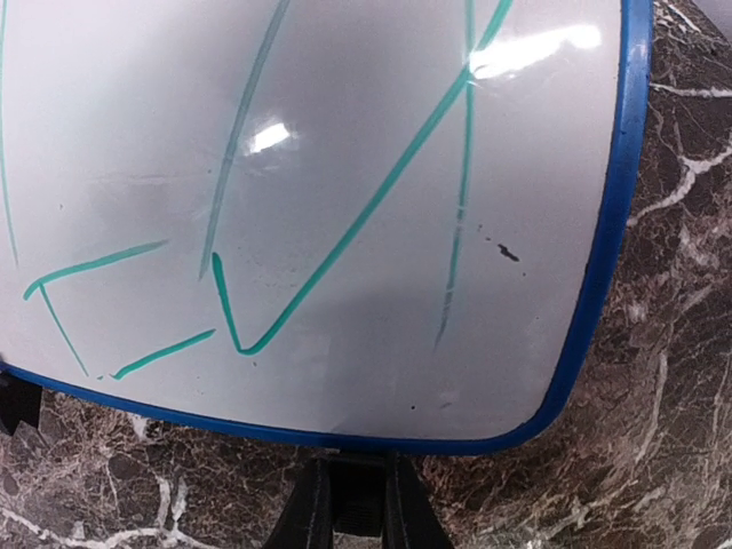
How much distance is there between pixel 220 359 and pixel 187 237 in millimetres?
31

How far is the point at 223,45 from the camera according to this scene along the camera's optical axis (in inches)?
2.44

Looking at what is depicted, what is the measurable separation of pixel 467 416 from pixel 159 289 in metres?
0.080

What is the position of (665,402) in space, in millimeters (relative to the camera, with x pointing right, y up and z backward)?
(117, -48, -111)

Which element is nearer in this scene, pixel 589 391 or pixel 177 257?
pixel 177 257

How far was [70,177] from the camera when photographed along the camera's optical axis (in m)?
0.075

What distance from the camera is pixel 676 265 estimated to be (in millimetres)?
122

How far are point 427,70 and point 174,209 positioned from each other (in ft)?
0.188

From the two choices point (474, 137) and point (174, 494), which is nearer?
point (474, 137)

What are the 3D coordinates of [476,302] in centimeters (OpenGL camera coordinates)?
(2.4, -0.5, -7.7)

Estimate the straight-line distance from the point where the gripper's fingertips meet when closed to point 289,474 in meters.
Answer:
0.042

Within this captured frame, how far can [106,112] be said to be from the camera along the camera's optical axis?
6.8 cm

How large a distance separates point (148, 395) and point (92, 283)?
0.122 ft

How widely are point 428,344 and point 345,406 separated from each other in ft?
0.087

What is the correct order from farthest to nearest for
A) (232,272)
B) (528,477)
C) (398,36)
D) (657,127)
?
1. (657,127)
2. (528,477)
3. (232,272)
4. (398,36)

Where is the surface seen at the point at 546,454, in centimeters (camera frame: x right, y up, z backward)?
(6.5, -6.2, -11.4)

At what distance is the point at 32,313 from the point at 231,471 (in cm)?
8.8

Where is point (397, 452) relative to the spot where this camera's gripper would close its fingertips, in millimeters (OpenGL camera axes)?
(10, 9, 4)

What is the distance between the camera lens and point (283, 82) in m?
0.064

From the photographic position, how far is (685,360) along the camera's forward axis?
0.371 feet

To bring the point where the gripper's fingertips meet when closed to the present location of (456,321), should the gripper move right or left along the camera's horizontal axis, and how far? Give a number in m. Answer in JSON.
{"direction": "right", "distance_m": 0.021}

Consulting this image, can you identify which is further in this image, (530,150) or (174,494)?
(174,494)

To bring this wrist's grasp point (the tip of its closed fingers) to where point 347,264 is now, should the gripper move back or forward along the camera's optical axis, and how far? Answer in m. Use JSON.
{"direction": "back", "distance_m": 0.017}

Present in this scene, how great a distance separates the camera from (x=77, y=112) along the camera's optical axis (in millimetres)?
69

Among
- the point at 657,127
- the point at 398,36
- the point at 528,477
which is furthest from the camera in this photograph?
the point at 657,127

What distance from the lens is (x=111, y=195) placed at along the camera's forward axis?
7.6cm

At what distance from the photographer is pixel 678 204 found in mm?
127
